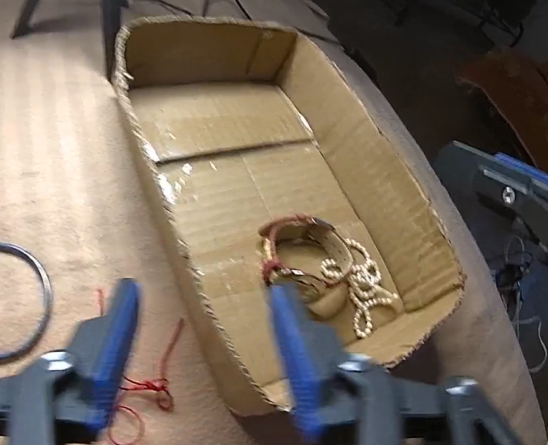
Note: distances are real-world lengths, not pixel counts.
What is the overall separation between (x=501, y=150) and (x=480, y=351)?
4.320 ft

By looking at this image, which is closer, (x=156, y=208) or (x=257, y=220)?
(x=156, y=208)

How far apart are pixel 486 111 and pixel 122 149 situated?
62.52 inches

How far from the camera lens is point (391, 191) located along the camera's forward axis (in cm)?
27.4

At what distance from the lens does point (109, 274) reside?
0.199 meters

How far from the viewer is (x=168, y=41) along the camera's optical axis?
0.824 feet

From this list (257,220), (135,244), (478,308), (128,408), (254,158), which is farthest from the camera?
(478,308)

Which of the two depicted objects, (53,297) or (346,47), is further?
(346,47)

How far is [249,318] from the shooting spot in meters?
0.217

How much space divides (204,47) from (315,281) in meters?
0.199

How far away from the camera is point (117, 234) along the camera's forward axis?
8.39 inches

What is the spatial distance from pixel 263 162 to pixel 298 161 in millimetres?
32

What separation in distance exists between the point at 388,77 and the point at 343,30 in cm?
26.0

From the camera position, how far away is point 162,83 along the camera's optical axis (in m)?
0.278

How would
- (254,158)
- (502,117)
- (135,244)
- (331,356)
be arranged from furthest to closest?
1. (502,117)
2. (254,158)
3. (135,244)
4. (331,356)

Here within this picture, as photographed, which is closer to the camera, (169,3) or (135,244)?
(135,244)

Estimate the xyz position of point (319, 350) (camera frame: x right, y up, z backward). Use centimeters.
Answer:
(1.2, -3.0, -8.6)

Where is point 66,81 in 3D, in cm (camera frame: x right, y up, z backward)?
(-16.5, 11.4, -25.3)

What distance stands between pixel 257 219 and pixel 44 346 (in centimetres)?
15.8

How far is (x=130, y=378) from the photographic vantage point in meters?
0.177

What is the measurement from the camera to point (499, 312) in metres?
0.338

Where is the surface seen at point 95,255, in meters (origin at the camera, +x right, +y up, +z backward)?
(-0.103, -0.021, -0.201)

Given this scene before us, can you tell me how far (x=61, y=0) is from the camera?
29.9 centimetres
